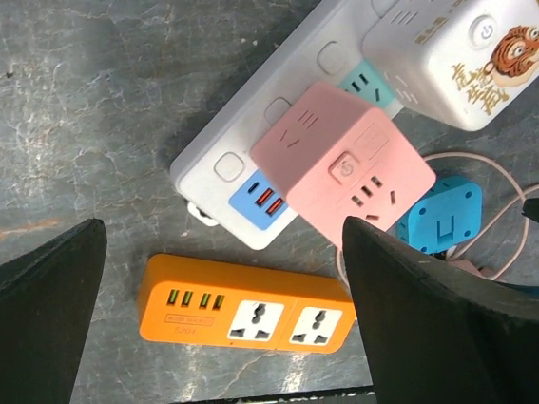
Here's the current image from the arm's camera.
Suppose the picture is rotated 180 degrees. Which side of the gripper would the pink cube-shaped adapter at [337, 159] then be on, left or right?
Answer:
Left.
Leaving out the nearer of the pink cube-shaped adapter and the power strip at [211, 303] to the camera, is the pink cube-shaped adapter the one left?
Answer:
No.
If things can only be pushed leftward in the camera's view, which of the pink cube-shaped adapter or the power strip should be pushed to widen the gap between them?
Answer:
The power strip.
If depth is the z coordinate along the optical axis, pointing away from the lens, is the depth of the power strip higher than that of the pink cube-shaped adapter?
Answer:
Yes.
